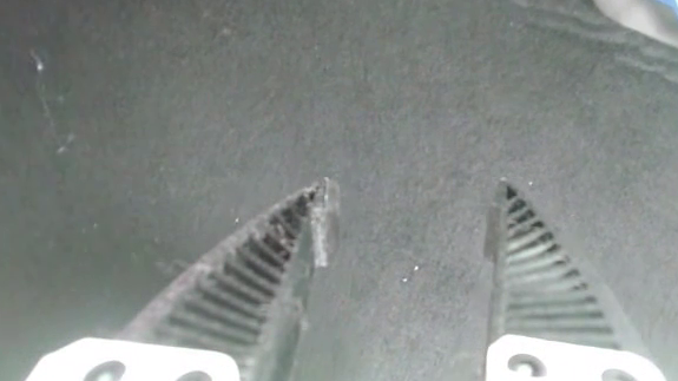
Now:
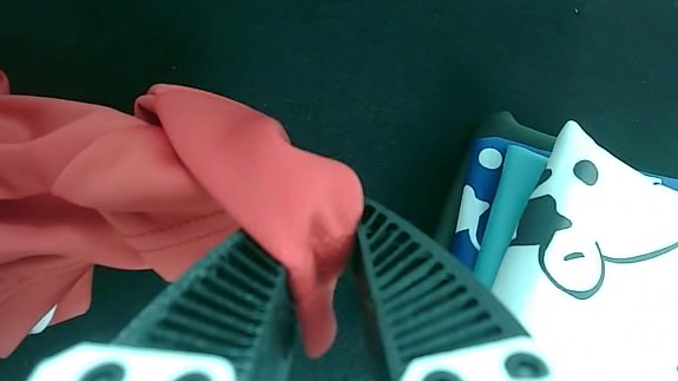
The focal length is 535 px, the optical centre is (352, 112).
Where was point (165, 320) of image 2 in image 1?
on the gripper
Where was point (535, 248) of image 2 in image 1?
out of view
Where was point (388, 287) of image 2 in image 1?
on the gripper
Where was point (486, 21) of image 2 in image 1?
out of view
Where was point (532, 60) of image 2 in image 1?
out of view
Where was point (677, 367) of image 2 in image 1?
out of view
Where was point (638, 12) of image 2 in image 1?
out of view
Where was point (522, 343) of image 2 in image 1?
on the gripper
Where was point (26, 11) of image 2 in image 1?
out of view
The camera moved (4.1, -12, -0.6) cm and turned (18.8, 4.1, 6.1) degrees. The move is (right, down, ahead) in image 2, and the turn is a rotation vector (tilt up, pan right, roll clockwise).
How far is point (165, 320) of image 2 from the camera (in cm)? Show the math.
In image 1: it moves with the camera, so can't triangulate
Depth ≈ 8.8 cm
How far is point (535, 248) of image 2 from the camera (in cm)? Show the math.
In image 1: out of view, so can't triangulate
Depth ≈ 20.2 cm
